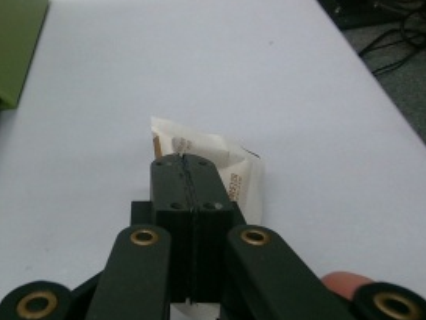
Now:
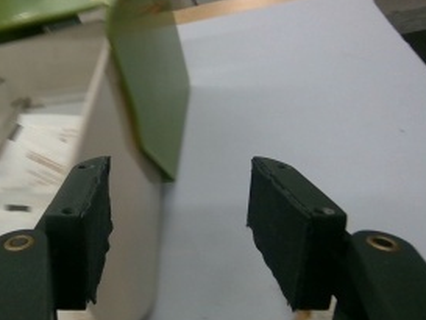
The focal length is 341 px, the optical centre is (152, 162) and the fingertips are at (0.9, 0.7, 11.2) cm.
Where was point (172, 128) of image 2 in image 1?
[5, 41]
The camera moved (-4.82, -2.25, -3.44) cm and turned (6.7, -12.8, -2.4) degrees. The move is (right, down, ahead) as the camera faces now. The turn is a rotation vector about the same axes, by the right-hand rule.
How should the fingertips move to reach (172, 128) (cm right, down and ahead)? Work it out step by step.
Same point in image 1: (5, 41)
Lens distortion: small
Corrected for the turn = (5, 41) rotated by (-6.7, 12.8, 2.4) degrees = (96, 87)
Disparity in x = 96 - 172 = -76 px
Pixels from centre = 96 - 152 = -56 px
Depth = (focal length * move right - pixels from centre * move ahead) / disparity = (341 * (-4.82) - (-56) * (-3.44)) / (-76) = (-1643.62 - 192.64) / (-76) = -1836.26 / (-76) = 24.2 cm
Right of the camera = (x - centre x) * depth / focal length = (172 - 152) * 24.2 / 341 = 1.4 cm
Down from the camera = (y - centre y) * depth / focal length = (128 - 162) * 24.2 / 341 = -2.4 cm
From the fingertips = (right, down, depth) - fingertips = (1.4, -2.4, 24.2) - (0.9, 0.7, 11.2) = (0.5, -3.1, 13.0) cm
Between the fingers? no
